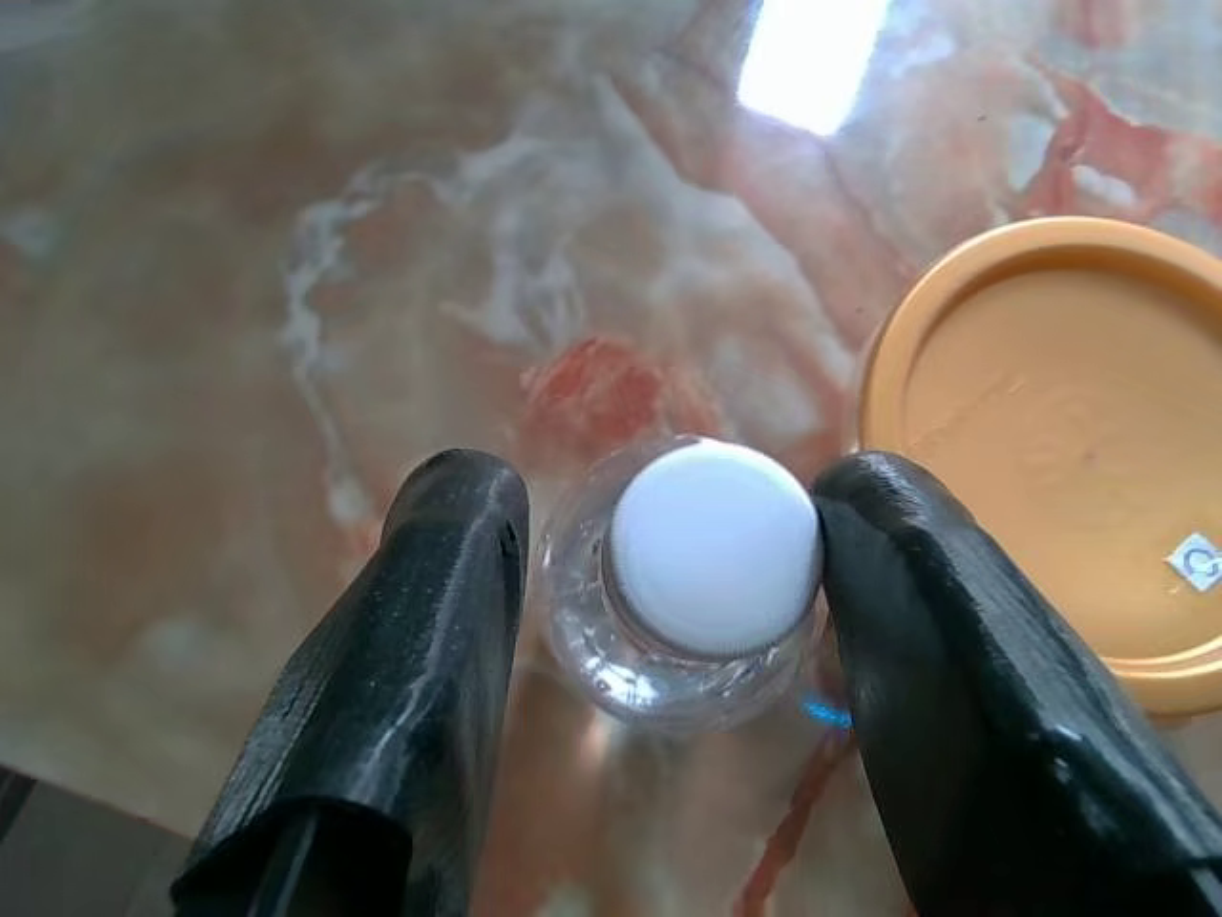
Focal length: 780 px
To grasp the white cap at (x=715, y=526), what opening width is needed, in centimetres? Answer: I'd put it at 2.6 centimetres.
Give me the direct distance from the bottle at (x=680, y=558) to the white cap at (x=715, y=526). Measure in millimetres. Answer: About 6 millimetres, straight-line.
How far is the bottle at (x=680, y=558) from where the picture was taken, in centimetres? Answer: Somewhere near 9.4 centimetres.
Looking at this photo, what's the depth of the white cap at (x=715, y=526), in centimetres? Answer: Around 9.6 centimetres.
